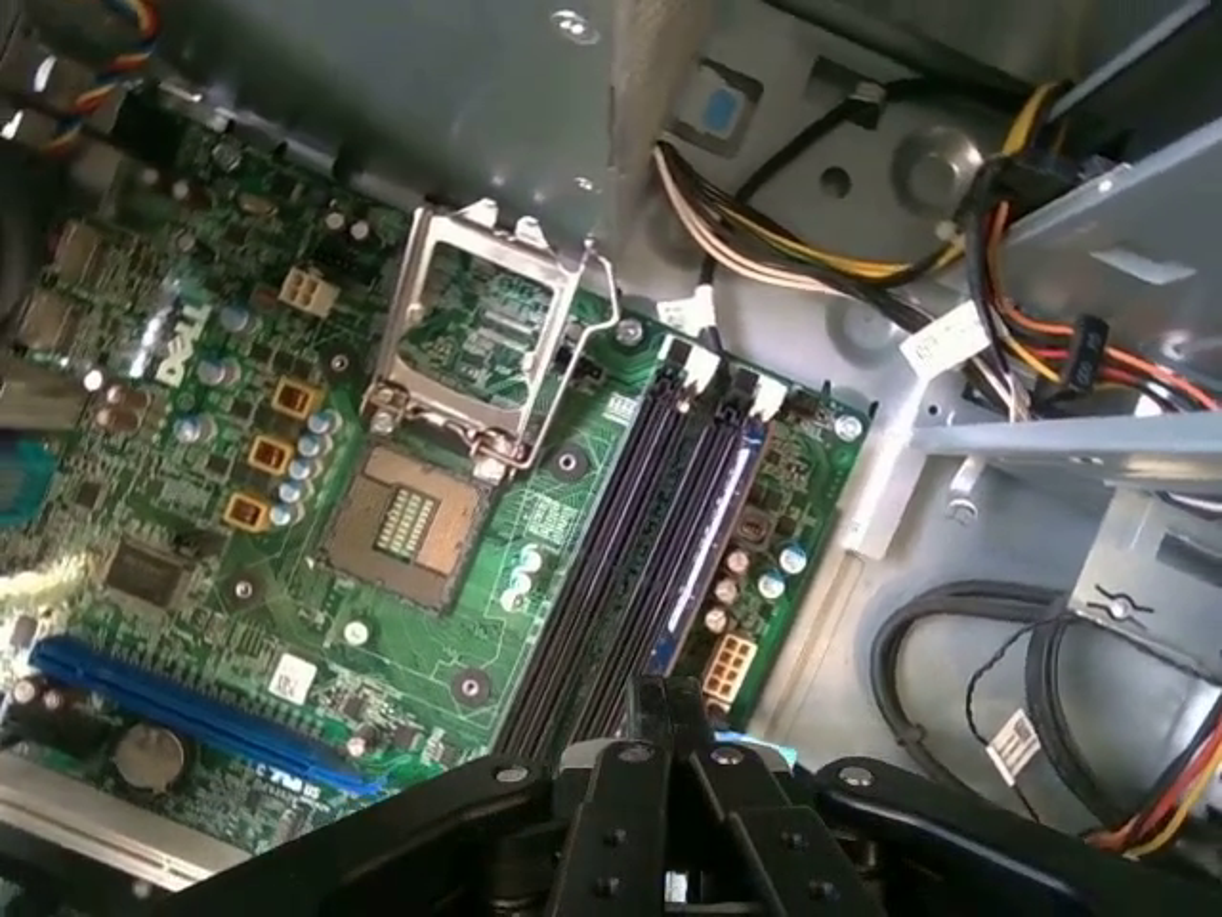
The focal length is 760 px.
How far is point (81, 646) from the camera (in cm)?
22.4
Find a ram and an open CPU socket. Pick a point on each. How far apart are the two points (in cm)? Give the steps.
Ram: at (701, 520), depth: about 22.3 cm
Open CPU socket: at (411, 516), depth: about 22.7 cm
Offset in the image plane: about 8.7 cm
Depth offset = 22.7 - 22.3 = 0.4 cm
Straight-line distance = sqrt(offset in the image plane^2 + depth offset^2) = sqrt(8.7^2 + 0.4^2) = 8.7 cm
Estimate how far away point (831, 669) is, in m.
0.25
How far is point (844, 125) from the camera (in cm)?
23.6
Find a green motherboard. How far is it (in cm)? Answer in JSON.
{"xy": [210, 478], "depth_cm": 22.7}
